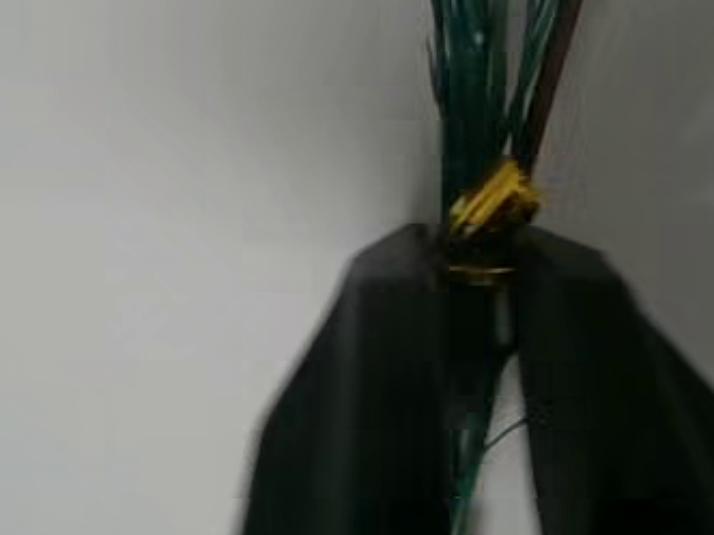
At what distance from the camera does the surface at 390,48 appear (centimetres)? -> 9.8 centimetres
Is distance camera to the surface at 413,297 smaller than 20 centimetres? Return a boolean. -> true
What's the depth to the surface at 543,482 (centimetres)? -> 8.4 centimetres
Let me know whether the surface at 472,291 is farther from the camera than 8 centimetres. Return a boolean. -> true
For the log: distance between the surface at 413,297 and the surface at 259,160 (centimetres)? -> 3.8 centimetres
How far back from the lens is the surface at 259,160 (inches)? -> 4.2 inches
